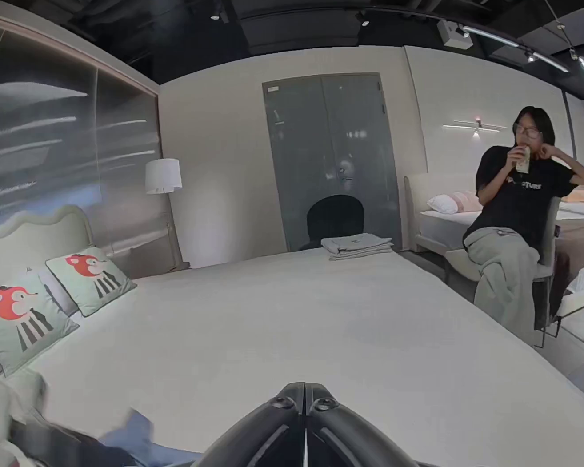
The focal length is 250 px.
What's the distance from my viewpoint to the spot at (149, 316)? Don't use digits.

Thirty-two inches

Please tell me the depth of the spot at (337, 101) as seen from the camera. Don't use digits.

One hundred ten inches

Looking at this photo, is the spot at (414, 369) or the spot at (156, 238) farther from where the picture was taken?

The spot at (156, 238)

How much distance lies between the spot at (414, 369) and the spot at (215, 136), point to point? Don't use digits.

One hundred twenty-three inches

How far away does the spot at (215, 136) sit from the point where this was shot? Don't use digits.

One hundred fourteen inches

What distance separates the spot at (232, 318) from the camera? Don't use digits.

Twenty-seven inches

